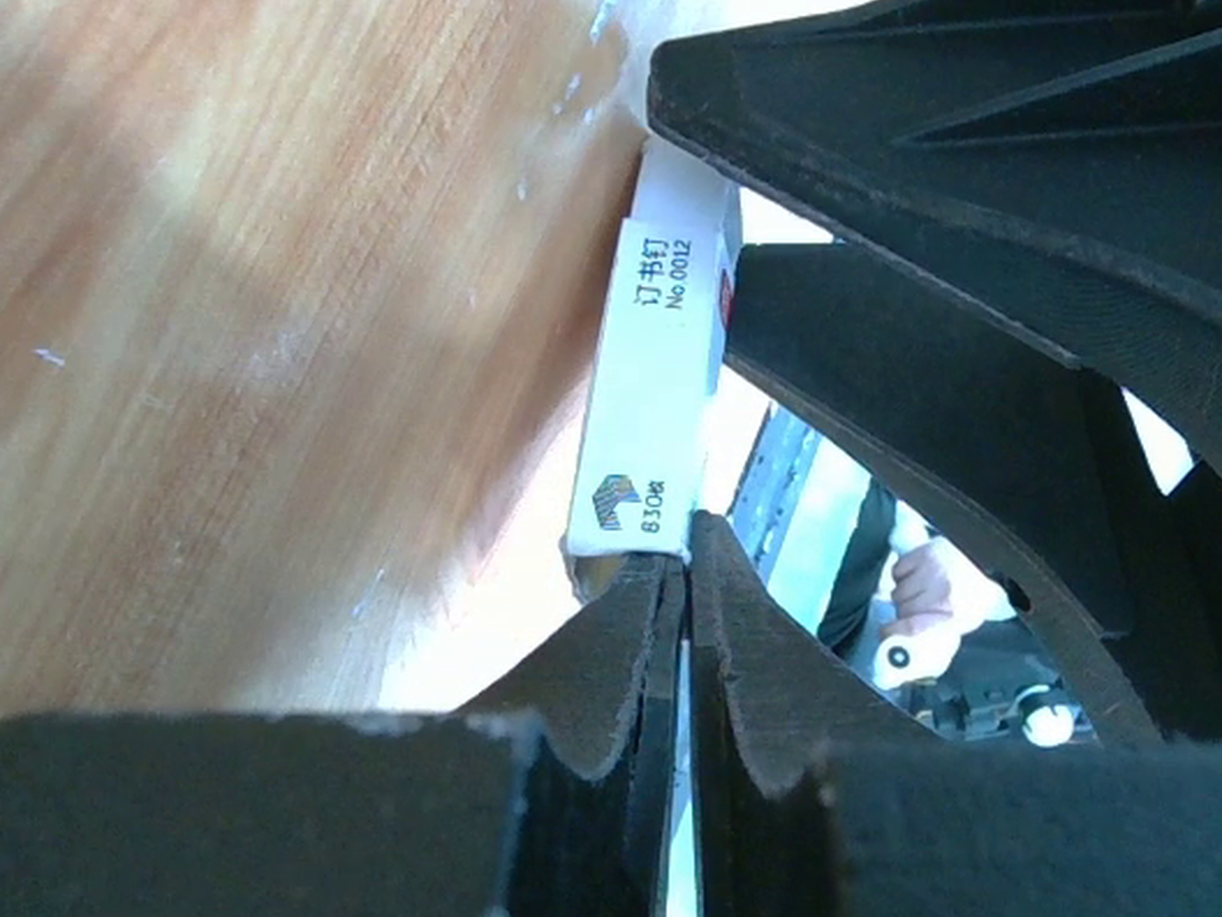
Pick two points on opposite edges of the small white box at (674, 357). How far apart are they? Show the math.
True size ≈ 1.7 cm
Edge pixels: (600, 345), (719, 365)
Size in the image = √((719 - 600)² + (365 - 345)²) = 121 px
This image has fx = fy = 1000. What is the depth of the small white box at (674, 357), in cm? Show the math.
Distance from the camera = focal length · true size / size in the image = 1000 · 1.7 / 121 = 14.0 cm
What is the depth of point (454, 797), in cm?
3.2
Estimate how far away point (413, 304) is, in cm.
10.9
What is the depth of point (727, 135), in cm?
13.0
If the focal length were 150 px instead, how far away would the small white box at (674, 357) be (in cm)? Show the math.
Distance from the camera = focal length · true size / size in the image = 150 · 1.7 / 121 = 2.1 cm
